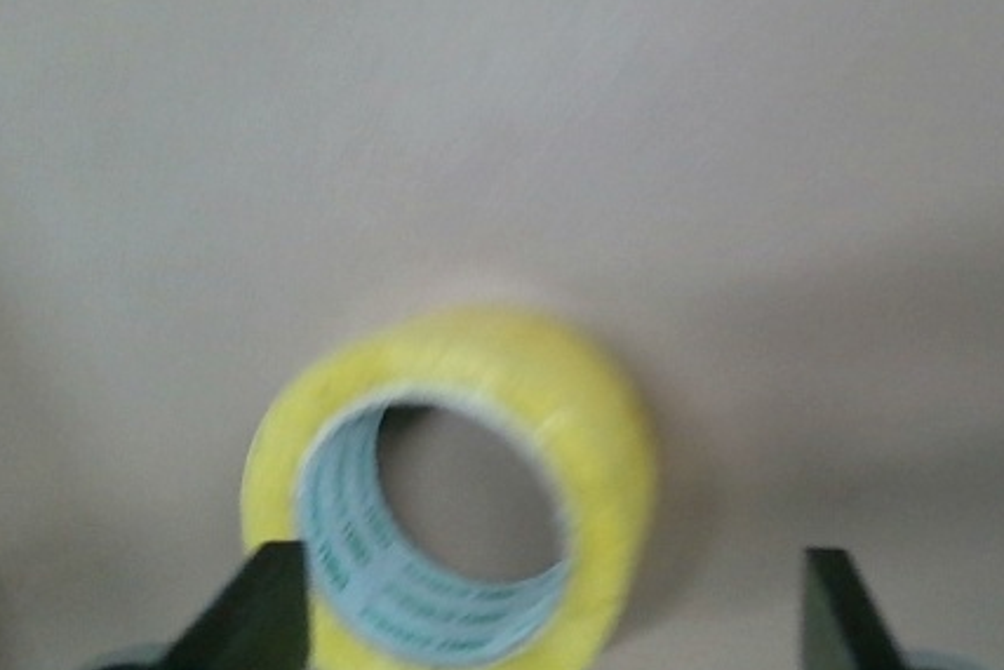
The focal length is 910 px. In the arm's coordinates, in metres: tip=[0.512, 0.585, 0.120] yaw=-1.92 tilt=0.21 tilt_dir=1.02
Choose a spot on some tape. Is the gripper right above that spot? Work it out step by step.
Tape: at (422, 640)
Going straight down, the gripper lands at: (668, 401)
Offset right in the image ≈ -0.068 m
Offset up in the image ≈ -0.065 m
Image right, in the arm's axes = (cos(yaw), sin(yaw)) = (cos(-1.92), sin(-1.92)) = (-0.342, -0.940)
Image up, in the arm's axes = (-sin(yaw), cos(yaw)) = (0.940, -0.342)
Move = offset right × image right + offset up × image up = -0.068 × (-0.342, -0.940) + (-0.065) × (0.940, -0.342) = (-0.038, 0.086) m
Target = tip + move = (0.512, 0.585) + (-0.038, 0.086) = (0.474, 0.671) m
Length of the move = √((-0.038)² + 0.086²) = 0.094 m
Lined up (within 0.02 m)? 0.094 ≥ 0.02, so no
